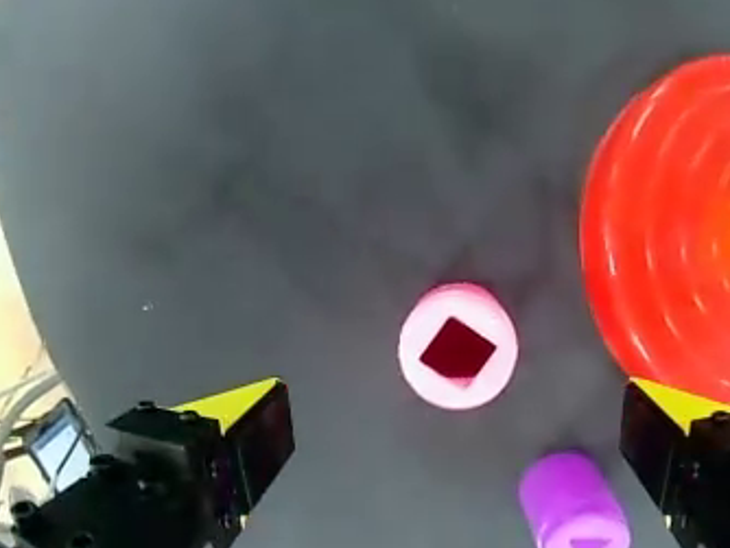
Operator: So how far away from us is the pink cylinder seen at (x=457, y=348) in this picture (mm)?
Robot: 128
Operator: Depth to the purple cylinder seen at (x=571, y=518), please. I need it in mm.
Robot: 122
Operator: Can you tell me whether point (x=608, y=103) or point (x=256, y=439) is closer to the camera?
Robot: point (x=256, y=439)
Operator: What's the depth to point (x=99, y=252) (mm)?
Robot: 224
Operator: how far apart point (x=245, y=116) and point (x=608, y=103)
I need it in mm.
Robot: 165
Operator: What's the distance to point (x=245, y=116) from the camera position (mm)?
Robot: 204
Operator: I need to know if point (x=442, y=363) is closer than 60 millimetres to the camera. (Y/N)
Robot: N
Operator: what is distance of point (x=438, y=258) to the camera
I need it in mm.
Robot: 183
